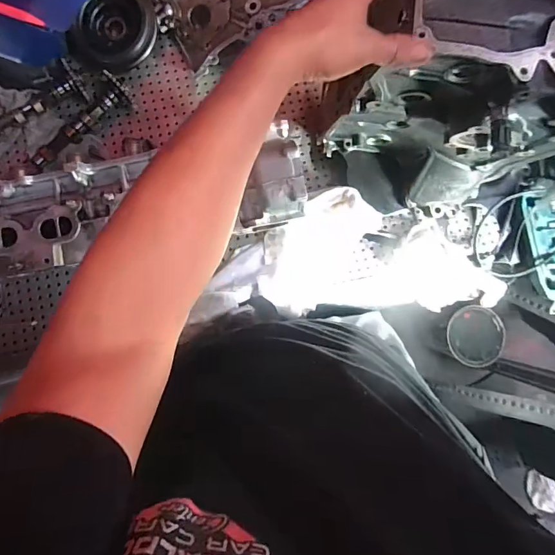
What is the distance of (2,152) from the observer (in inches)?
24.94

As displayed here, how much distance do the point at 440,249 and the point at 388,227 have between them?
0.297 ft

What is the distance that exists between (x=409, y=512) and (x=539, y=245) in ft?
2.11

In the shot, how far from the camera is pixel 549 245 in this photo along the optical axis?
2.470 feet

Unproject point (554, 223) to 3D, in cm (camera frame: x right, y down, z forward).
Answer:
(46.7, -10.3, 75.7)

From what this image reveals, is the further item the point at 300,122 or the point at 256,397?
the point at 300,122

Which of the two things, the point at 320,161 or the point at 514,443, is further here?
the point at 514,443

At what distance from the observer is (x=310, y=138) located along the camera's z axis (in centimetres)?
72.5

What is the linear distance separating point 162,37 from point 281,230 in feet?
1.33

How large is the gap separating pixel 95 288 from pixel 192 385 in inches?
7.43

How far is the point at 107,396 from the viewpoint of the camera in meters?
0.23

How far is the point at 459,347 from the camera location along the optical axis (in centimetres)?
127.2

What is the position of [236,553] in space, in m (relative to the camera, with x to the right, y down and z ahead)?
(-0.021, 0.121, 0.208)

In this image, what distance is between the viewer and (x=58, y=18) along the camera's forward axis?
50.6 centimetres

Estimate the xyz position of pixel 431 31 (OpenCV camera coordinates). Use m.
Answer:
(0.126, -0.207, 0.329)

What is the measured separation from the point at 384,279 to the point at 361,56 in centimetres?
50.5

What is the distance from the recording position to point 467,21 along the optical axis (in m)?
0.34

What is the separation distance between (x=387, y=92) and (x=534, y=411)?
69.1 centimetres

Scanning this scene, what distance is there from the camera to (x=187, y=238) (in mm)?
267

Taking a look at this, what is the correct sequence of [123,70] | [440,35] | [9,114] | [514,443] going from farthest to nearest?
[514,443] > [123,70] > [9,114] > [440,35]

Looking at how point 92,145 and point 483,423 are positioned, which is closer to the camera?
point 92,145

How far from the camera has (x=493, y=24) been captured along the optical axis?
340mm

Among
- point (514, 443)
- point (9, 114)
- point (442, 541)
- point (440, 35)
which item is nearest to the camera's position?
point (442, 541)
